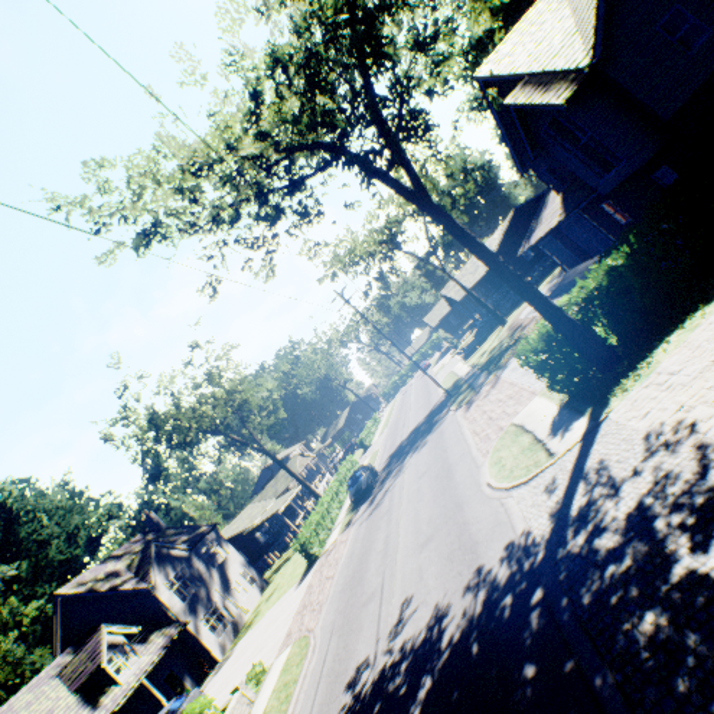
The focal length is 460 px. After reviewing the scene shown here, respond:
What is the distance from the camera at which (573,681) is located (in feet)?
20.9

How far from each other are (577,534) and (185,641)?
102 ft

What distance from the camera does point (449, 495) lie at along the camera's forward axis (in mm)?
17198

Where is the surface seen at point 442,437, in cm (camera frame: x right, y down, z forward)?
(482, 462, 2641)

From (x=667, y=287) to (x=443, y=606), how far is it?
10888mm

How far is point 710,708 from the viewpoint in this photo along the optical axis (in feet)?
15.6

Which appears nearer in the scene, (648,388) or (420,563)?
(648,388)

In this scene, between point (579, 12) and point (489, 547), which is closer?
point (489, 547)

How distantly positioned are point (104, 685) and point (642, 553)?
1163 inches

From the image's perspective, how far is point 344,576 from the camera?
2078cm

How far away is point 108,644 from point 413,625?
2329 centimetres

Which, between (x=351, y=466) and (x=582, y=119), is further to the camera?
(x=351, y=466)

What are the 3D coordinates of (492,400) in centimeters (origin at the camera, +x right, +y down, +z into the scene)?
(669, 216, 2304)

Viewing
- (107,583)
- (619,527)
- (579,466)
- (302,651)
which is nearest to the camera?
(619,527)

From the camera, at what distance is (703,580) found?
5.90 metres

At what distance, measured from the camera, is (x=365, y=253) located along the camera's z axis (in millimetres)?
43528

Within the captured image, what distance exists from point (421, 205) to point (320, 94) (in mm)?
5847

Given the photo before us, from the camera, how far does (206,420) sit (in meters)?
44.7

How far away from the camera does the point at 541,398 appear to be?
1671cm

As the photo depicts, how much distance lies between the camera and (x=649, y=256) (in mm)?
13819

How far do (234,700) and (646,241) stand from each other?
20766 millimetres

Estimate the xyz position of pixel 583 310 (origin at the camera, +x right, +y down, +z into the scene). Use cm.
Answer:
(675, -137, 1399)

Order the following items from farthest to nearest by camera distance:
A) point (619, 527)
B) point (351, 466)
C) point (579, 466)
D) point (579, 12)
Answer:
point (351, 466) → point (579, 12) → point (579, 466) → point (619, 527)
